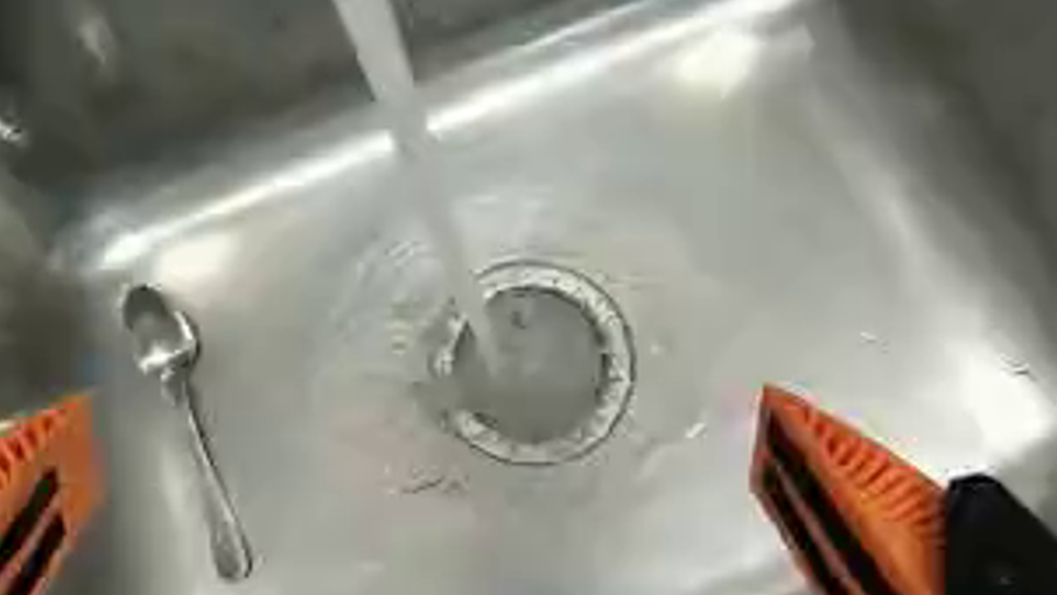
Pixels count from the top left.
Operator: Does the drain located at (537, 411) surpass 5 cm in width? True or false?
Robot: true
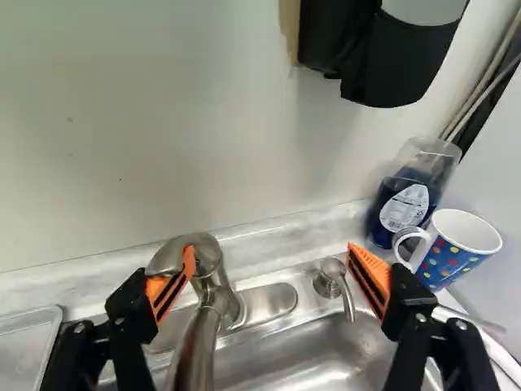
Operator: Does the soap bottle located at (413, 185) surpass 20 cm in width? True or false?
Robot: false
